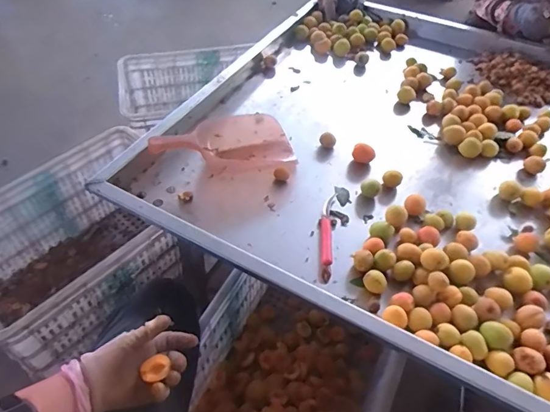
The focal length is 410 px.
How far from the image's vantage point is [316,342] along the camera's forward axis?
1.05 metres

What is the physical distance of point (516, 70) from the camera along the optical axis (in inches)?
44.93

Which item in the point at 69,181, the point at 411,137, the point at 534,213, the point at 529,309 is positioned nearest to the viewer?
the point at 529,309

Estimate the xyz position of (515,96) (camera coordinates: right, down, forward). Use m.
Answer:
(0.622, -0.284, 1.093)

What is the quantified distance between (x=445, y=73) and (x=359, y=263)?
0.70 metres

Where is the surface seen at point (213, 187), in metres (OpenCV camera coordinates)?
(-0.127, -0.039, 0.849)

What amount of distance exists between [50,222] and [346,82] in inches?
35.39

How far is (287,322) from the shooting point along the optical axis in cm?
104.5

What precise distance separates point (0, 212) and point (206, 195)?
540mm

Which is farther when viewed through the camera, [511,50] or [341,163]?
[511,50]

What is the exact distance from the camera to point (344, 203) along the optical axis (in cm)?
81.3

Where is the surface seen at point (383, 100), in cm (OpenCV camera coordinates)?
(27.7, -27.3, 107.2)

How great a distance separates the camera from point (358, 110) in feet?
3.41

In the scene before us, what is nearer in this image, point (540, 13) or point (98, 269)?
point (98, 269)

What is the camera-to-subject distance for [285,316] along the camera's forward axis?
1.06 m

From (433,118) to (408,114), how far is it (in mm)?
58

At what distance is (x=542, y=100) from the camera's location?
1.09 m

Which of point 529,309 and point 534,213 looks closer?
point 529,309

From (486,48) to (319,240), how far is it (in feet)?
2.90

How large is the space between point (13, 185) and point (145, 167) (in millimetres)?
399

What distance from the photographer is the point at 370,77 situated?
3.817 feet

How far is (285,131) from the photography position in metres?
0.97

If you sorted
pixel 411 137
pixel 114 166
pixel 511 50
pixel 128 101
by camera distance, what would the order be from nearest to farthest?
pixel 114 166 → pixel 411 137 → pixel 511 50 → pixel 128 101
